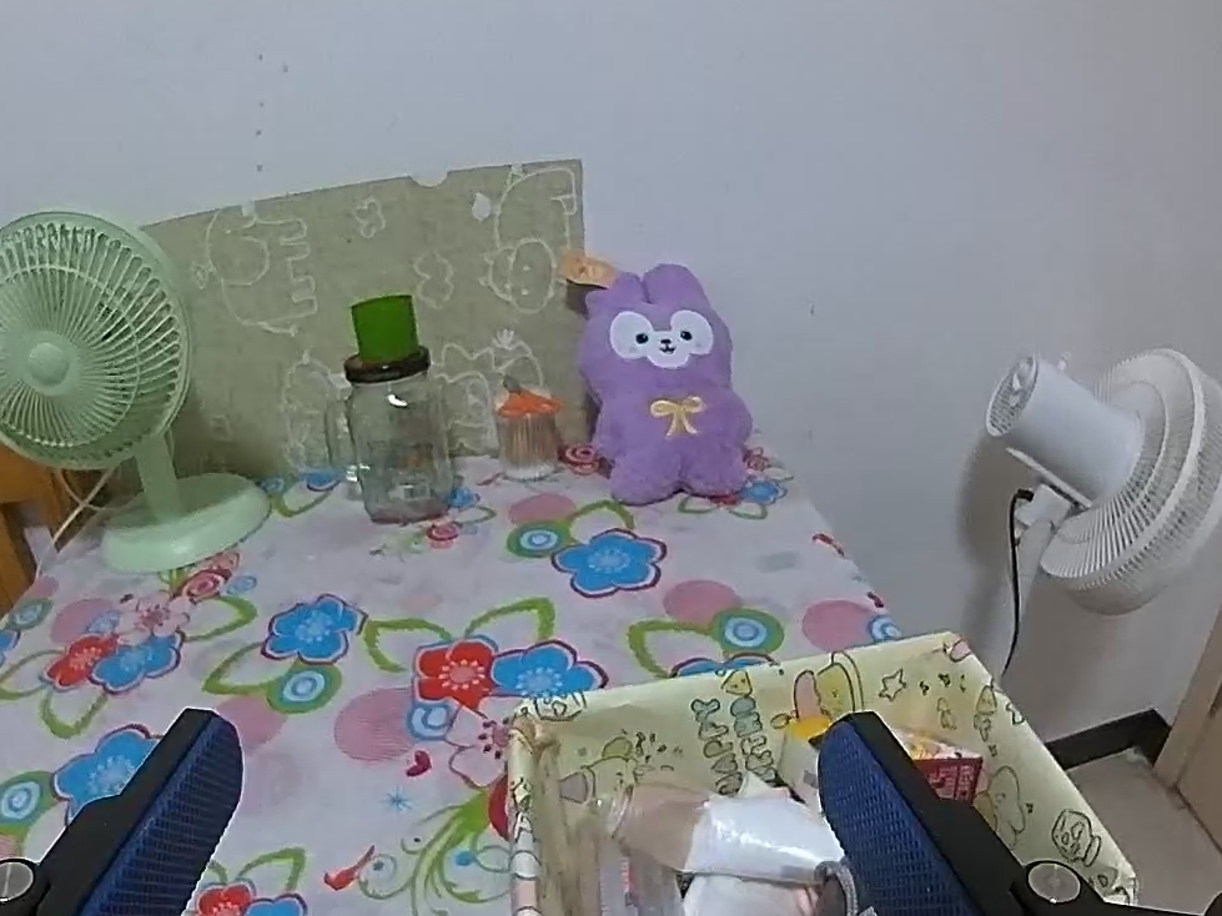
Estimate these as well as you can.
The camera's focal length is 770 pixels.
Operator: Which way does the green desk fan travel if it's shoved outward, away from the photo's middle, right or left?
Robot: left
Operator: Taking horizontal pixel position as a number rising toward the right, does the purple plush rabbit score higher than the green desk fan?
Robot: yes
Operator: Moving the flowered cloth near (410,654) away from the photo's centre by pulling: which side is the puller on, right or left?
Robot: left
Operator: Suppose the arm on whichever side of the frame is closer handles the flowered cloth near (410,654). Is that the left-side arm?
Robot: yes
